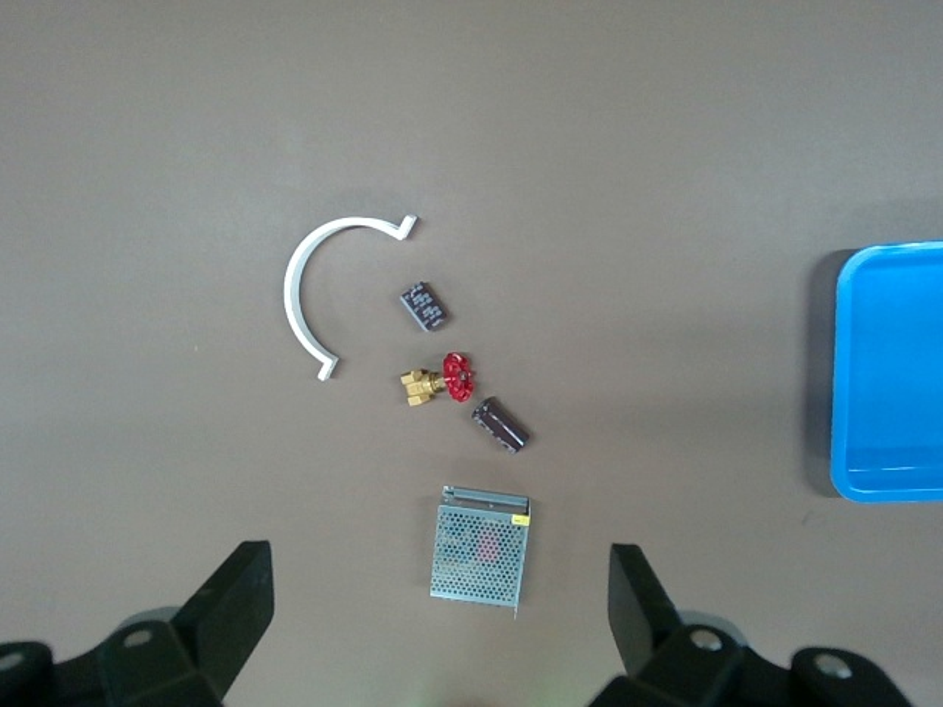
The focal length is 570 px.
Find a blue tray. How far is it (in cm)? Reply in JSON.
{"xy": [889, 317], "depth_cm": 58.2}
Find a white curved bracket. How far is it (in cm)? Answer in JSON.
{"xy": [299, 258], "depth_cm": 60.0}
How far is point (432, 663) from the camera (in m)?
0.69
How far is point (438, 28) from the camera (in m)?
0.57
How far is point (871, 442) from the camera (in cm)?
60.5
